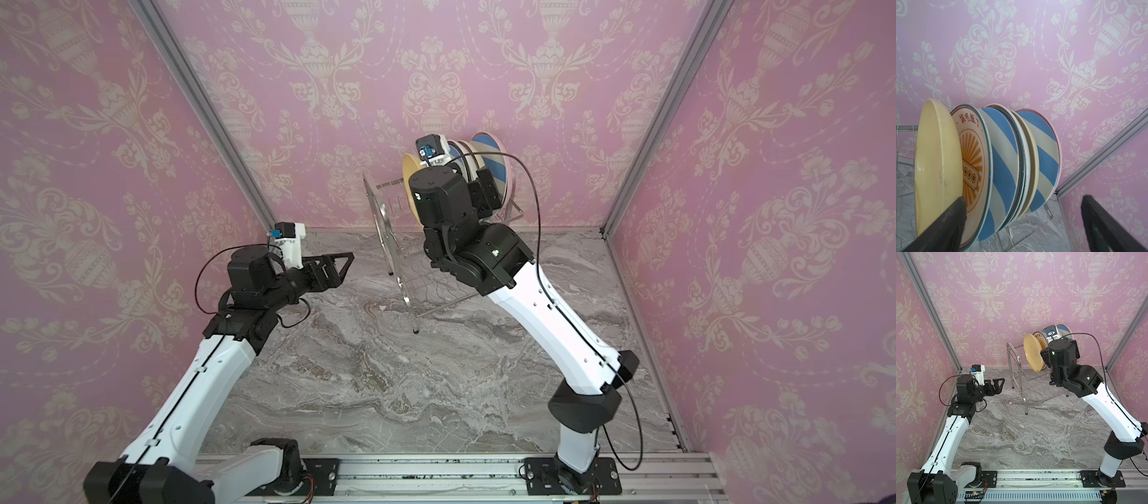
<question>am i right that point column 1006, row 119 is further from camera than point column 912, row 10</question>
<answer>No.</answer>
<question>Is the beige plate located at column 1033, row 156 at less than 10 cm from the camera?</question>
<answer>No.</answer>
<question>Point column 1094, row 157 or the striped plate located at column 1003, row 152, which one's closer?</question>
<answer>The striped plate located at column 1003, row 152.</answer>
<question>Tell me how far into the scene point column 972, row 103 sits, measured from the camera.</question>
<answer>46.1 cm.</answer>
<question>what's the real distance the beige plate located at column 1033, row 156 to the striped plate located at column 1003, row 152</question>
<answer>4.5 cm.</answer>
